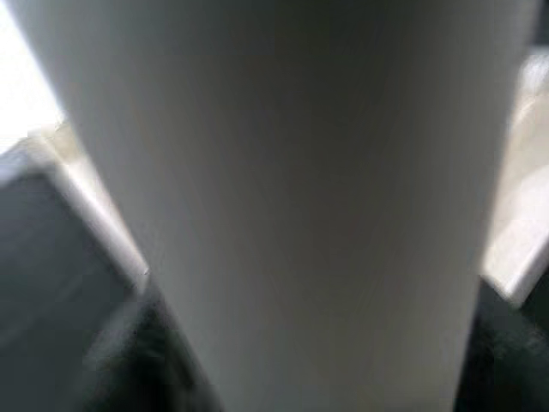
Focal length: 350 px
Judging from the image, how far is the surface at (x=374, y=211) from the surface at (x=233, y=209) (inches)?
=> Between the surface at (x=374, y=211) and the surface at (x=233, y=209), the distance is 0.7 inches.
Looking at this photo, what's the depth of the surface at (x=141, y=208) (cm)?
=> From the viewpoint of this photo, the surface at (x=141, y=208) is 5.5 centimeters away.
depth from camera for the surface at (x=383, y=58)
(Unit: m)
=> The surface at (x=383, y=58) has a depth from the camera of 0.037 meters.
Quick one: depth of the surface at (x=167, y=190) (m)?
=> The distance from the camera to the surface at (x=167, y=190) is 0.050 meters.
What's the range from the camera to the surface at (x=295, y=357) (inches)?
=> Along the camera's viewing axis, the surface at (x=295, y=357) is 2.5 inches out.
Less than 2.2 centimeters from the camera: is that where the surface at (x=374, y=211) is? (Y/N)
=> N
